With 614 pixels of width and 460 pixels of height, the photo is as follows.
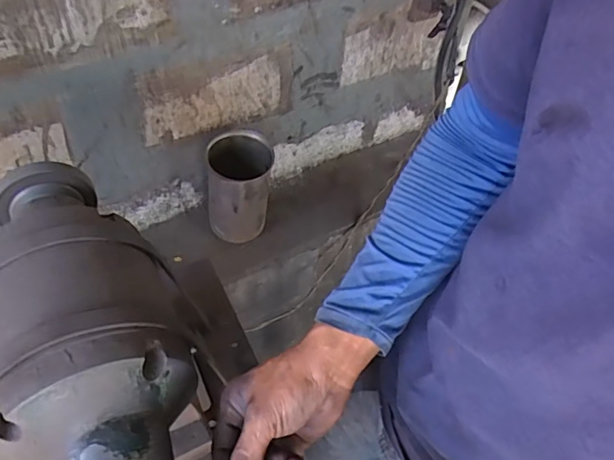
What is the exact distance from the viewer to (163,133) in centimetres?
91.8

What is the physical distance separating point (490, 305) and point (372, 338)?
4.12 inches

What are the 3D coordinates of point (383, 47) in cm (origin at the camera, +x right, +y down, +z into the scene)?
(16.5, -39.6, 108.0)

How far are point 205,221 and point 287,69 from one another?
1.220 ft

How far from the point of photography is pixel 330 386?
391mm

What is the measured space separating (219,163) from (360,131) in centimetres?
43.4

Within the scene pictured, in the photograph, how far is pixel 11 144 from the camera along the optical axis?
770 millimetres

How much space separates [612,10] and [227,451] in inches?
15.06

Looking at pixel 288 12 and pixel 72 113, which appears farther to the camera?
pixel 288 12

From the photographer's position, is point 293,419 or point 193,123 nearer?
point 293,419

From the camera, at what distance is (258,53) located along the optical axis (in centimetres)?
91.3

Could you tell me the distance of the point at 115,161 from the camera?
35.04 inches

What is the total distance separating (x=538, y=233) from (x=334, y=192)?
92.2 centimetres

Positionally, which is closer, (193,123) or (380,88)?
(193,123)

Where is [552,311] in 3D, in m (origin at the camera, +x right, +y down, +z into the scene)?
(0.135, 0.045, 0.274)

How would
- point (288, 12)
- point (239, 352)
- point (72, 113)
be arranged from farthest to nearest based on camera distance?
point (288, 12) → point (72, 113) → point (239, 352)

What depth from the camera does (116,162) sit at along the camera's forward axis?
2.930 feet

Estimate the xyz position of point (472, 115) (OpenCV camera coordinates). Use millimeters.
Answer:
(130, -90, 391)

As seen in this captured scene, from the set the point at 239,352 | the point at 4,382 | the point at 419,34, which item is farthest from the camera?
the point at 419,34

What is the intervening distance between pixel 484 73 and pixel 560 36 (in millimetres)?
104

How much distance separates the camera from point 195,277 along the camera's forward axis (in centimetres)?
67.4

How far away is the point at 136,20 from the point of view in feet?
2.452

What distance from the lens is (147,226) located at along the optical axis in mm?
1050
